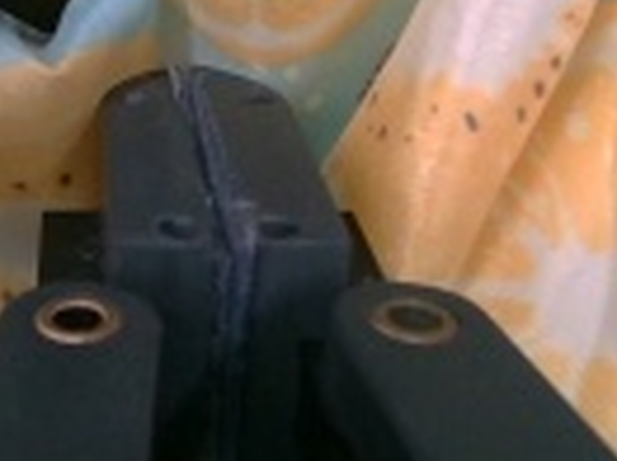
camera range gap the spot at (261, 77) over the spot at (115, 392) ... 3.4 cm.
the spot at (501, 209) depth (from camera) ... 9.9 cm.
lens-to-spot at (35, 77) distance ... 8.8 cm.
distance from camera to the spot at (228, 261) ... 7.7 cm.
